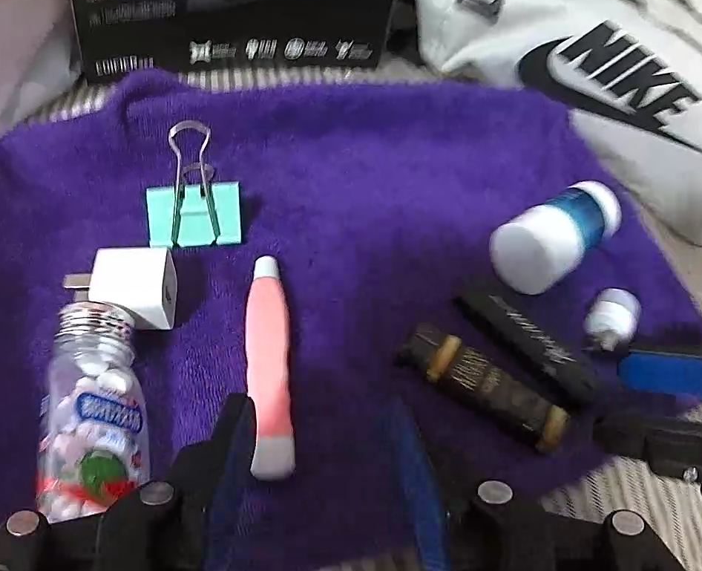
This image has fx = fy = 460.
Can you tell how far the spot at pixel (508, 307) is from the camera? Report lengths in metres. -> Roughly 0.191 metres from the viewpoint.
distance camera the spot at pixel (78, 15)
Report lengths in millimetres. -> Around 203 millimetres.
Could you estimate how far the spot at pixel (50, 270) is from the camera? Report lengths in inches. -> The spot at pixel (50, 270) sits about 6.7 inches away.
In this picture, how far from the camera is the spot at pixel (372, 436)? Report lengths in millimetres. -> Approximately 162 millimetres.
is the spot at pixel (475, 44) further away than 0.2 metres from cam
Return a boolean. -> True
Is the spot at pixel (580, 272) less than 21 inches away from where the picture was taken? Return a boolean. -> True
